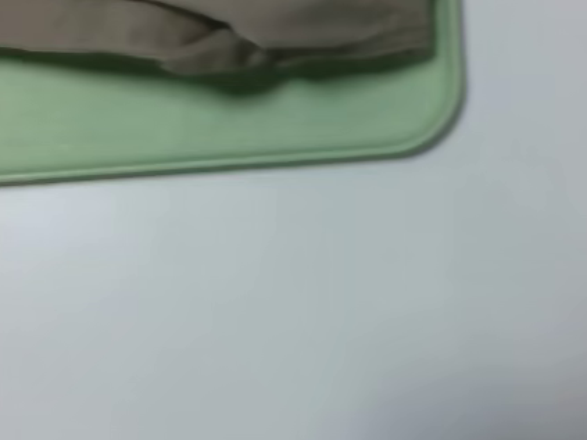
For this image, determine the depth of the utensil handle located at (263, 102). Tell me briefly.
I don't see any utensil handle in this image.

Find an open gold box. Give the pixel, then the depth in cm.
I don't see an open gold box.

Where in the image do you see the tray, and how far from the camera (in cm)?
(163, 135), 39 cm

